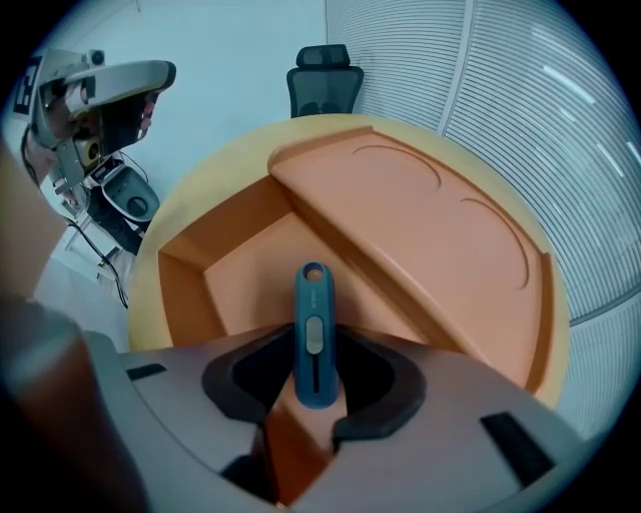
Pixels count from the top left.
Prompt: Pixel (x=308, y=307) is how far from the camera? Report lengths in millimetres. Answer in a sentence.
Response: Relative to the camera, pixel (x=308, y=307) sits at a depth of 101mm.

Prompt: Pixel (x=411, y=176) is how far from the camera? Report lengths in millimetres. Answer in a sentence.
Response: Relative to the camera, pixel (x=411, y=176) sits at a depth of 109mm.

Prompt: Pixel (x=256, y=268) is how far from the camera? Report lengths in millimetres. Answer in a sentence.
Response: Relative to the camera, pixel (x=256, y=268) sits at a depth of 141mm.

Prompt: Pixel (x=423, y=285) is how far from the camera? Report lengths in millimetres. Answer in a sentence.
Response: Relative to the camera, pixel (x=423, y=285) sits at a depth of 67mm.

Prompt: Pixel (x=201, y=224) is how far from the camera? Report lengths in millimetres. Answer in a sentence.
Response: Relative to the camera, pixel (x=201, y=224) sits at a depth of 108mm.

